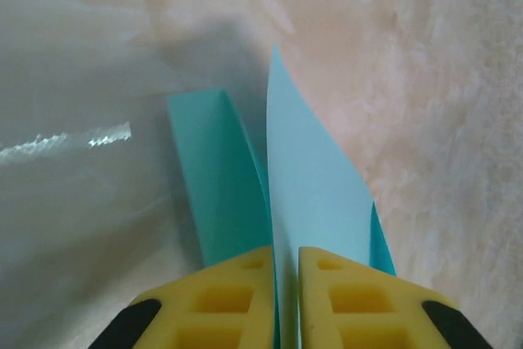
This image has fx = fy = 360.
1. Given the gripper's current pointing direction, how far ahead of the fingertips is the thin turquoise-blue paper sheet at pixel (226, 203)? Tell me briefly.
2.7 cm or so.
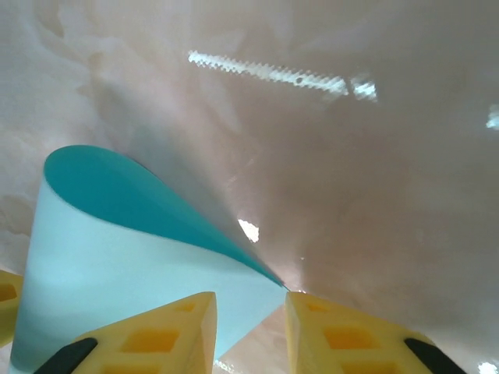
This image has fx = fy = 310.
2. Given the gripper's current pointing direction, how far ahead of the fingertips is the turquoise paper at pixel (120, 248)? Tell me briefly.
1.2 cm or so.
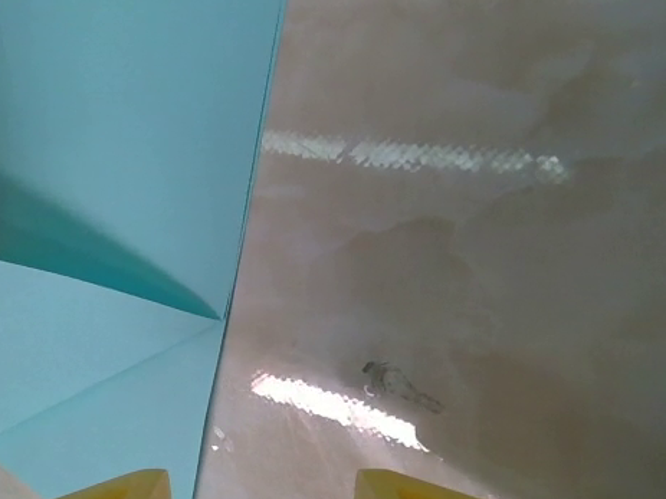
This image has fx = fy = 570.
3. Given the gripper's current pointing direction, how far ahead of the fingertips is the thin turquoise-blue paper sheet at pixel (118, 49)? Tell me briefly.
6.3 cm or so.
